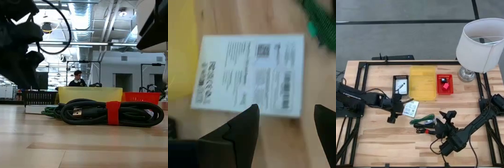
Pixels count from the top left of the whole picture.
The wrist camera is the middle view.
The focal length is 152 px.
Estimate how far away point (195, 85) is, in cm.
16.2
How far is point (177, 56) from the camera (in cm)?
19.4
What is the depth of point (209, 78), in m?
0.160
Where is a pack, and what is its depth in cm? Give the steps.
Pixel: (249, 75)
Endpoints: (198, 66), (303, 76)
Size in pixels = sqrt((303 - 198)^2 + (76 - 66)^2) = 105 px
Actual size: about 11.4 cm
Depth = focal length * actual size / size in pixels = 152 * 11.4 / 105 = 16.5 cm
